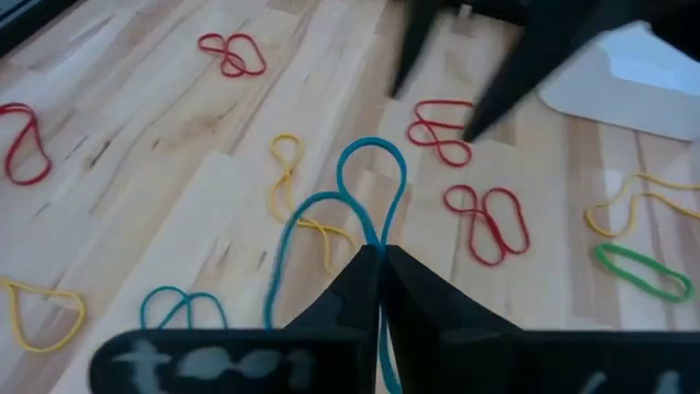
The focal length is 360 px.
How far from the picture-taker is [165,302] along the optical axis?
23.8cm

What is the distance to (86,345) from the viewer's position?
22.0 cm

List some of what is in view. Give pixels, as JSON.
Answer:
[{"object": "strand", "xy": [383, 339]}, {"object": "teal rubber band", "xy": [366, 181]}]

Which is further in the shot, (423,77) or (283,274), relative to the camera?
(423,77)

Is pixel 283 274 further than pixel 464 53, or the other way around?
pixel 464 53

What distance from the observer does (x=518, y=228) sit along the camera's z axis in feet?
0.982

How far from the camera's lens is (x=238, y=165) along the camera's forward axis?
0.300 metres

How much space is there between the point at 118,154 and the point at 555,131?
0.412m

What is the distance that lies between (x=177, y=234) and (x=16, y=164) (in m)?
0.146

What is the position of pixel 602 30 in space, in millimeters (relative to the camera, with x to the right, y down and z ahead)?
(72, -49, 101)

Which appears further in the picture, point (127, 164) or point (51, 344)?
point (127, 164)

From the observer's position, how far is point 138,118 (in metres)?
0.314

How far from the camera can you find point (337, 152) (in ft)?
1.047

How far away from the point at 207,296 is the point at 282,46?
275 millimetres

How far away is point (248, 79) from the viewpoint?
1.162 feet

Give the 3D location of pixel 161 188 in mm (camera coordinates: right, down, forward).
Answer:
(-152, -9, 281)

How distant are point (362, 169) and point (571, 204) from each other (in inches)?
7.56

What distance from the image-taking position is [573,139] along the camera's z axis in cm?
36.2
